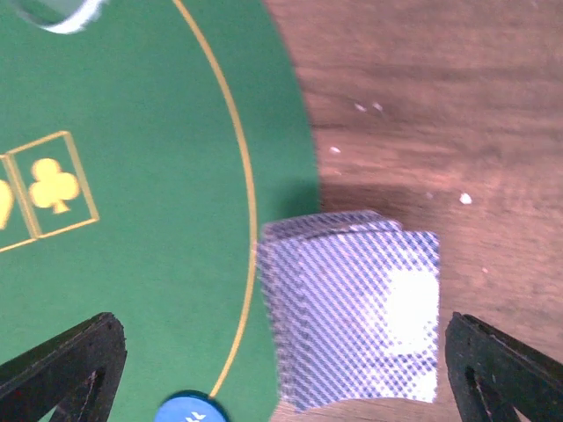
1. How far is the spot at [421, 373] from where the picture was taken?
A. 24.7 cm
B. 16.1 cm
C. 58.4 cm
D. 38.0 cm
B. 16.1 cm
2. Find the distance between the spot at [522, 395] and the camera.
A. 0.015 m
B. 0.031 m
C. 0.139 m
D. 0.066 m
D. 0.066 m
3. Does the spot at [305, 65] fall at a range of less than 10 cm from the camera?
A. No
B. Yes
A. No
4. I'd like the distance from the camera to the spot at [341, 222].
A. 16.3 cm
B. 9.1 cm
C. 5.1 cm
A. 16.3 cm
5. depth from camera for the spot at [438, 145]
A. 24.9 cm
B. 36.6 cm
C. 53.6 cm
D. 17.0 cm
D. 17.0 cm
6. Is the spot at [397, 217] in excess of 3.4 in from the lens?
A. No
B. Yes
B. Yes
